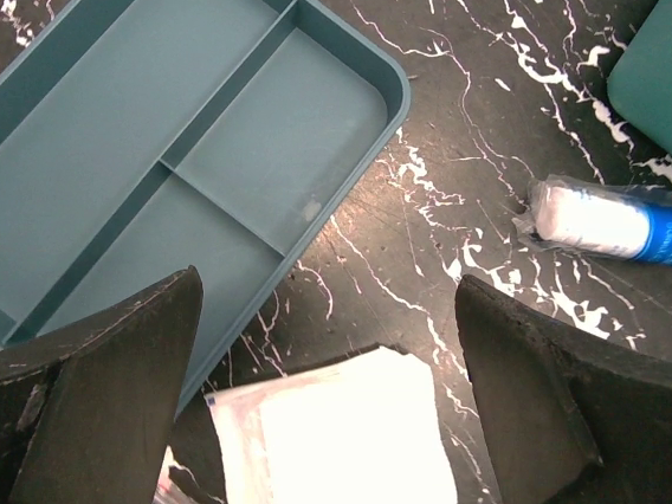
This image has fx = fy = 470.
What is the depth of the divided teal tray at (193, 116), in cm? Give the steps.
Real size ≈ 15.4 cm
Edge pixels: (10, 65), (283, 276)
Size in pixels = sqrt((283 - 10)^2 + (276 - 65)^2) = 345 px
Distance = focal length * real size / size in pixels = 470 * 15.4 / 345 = 21.0 cm
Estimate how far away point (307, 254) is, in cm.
23.8
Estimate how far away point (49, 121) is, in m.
0.230
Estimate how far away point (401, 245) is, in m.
0.244
